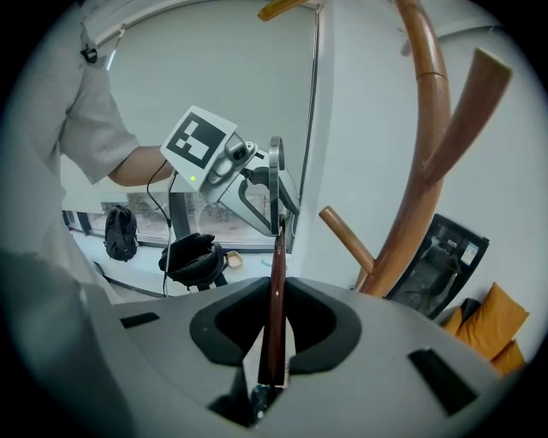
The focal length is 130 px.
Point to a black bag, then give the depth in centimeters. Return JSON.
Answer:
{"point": [193, 256], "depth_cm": 66.7}
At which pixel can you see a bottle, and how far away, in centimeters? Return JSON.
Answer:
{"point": null, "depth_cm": null}
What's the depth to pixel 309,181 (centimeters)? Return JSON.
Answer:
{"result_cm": 78.7}
